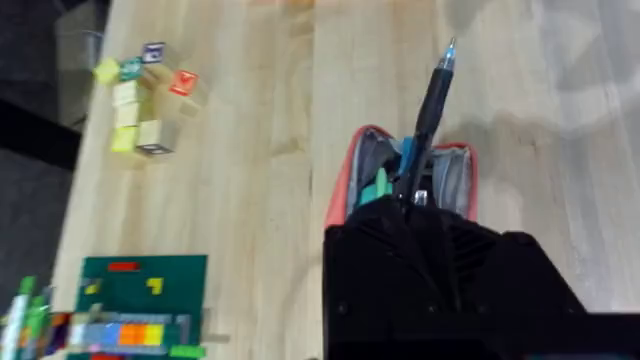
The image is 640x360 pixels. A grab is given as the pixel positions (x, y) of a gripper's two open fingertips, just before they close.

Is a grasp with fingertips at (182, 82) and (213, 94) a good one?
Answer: Yes

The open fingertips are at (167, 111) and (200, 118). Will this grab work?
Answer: No

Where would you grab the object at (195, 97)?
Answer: [[178, 107], [211, 78]]

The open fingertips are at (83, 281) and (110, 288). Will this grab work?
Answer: Yes

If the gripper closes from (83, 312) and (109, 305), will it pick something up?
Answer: No

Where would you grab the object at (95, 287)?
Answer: [[79, 287], [115, 280]]

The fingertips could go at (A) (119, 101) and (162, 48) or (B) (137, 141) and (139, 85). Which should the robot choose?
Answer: A

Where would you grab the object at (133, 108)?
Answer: [[113, 113], [164, 98]]

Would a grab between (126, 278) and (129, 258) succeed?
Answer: Yes

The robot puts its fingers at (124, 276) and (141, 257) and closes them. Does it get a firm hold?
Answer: No

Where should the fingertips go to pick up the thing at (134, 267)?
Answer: [[128, 283], [129, 254]]

